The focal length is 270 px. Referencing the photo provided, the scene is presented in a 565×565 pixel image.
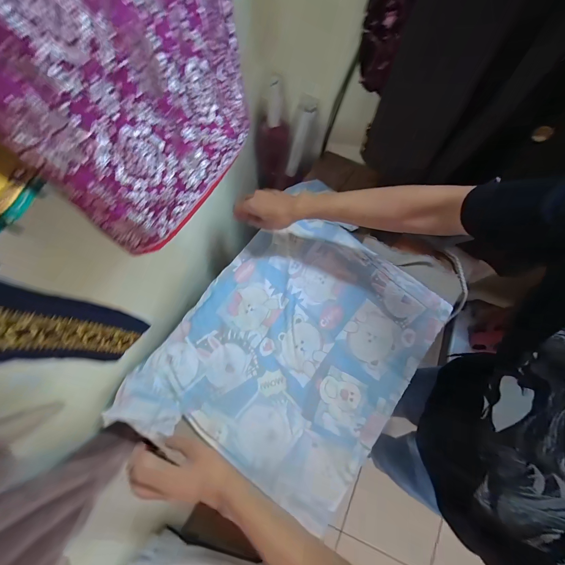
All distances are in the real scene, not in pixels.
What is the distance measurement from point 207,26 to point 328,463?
0.656 metres

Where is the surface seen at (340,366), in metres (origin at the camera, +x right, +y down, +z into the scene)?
(0.124, 0.179, 0.564)

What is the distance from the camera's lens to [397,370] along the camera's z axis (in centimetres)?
56.7

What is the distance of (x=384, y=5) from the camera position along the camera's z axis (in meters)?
0.317

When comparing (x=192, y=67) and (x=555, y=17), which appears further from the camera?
(x=555, y=17)

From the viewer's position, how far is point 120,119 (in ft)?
0.579

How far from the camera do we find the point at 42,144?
0.476ft

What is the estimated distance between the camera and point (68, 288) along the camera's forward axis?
1.830 ft

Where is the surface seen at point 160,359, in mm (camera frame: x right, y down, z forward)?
(-257, 161, 559)

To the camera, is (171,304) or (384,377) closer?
(384,377)

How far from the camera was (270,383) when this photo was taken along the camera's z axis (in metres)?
0.561

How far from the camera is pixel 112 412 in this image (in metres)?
0.505

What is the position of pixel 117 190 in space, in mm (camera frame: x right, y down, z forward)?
(-126, -70, 202)

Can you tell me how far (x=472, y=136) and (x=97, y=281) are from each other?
755 mm

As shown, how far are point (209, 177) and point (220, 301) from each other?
357mm

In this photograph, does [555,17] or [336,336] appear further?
[336,336]

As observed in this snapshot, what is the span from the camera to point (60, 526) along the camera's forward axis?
478mm

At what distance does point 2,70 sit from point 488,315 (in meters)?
1.175

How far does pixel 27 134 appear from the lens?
136 millimetres

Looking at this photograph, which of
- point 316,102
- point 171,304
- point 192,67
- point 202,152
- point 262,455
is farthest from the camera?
point 171,304

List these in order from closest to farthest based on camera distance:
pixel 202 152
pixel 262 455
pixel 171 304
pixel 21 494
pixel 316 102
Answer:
pixel 202 152, pixel 21 494, pixel 262 455, pixel 316 102, pixel 171 304

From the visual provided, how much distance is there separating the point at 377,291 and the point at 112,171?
0.543m

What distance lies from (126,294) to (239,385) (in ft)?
1.150
